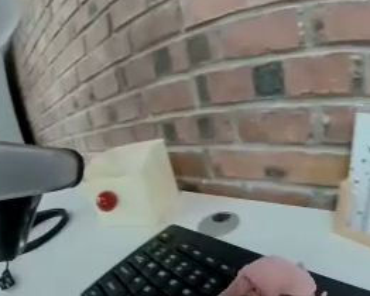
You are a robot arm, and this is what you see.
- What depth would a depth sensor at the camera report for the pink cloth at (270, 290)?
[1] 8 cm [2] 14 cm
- [1]
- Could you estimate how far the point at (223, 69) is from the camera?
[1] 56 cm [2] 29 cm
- [2]
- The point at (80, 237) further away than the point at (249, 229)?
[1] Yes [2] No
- [1]
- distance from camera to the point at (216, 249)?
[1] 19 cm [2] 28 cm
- [1]
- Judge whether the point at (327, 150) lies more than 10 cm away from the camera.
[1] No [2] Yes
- [2]
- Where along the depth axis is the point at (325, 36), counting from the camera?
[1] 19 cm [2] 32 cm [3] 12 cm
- [1]
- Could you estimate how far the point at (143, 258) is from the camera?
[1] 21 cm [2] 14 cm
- [1]
